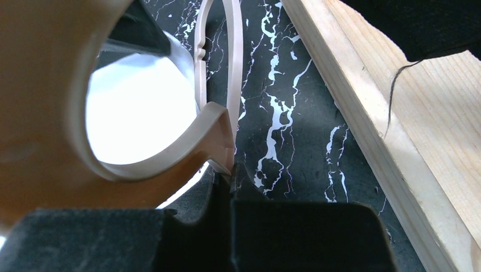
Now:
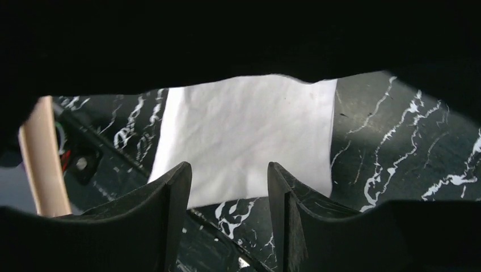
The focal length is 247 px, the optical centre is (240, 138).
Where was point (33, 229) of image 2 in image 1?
on the gripper
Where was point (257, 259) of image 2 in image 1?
out of view
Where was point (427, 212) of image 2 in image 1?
on the gripper
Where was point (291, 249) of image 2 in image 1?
on the gripper
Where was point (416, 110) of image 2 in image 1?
[260, 184]
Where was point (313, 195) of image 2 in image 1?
on the gripper
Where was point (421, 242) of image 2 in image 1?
on the gripper
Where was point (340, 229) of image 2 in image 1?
on the gripper
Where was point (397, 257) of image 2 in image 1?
on the gripper
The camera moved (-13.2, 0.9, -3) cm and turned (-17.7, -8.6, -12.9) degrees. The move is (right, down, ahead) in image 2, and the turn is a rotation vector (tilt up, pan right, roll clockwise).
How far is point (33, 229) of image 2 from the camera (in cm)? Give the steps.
Match in image 1: it moves with the camera, so can't triangulate
Estimated depth ≈ 3.9 cm
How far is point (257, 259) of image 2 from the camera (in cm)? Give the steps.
Match in image 1: out of view, so can't triangulate
Estimated depth ≈ 30.7 cm
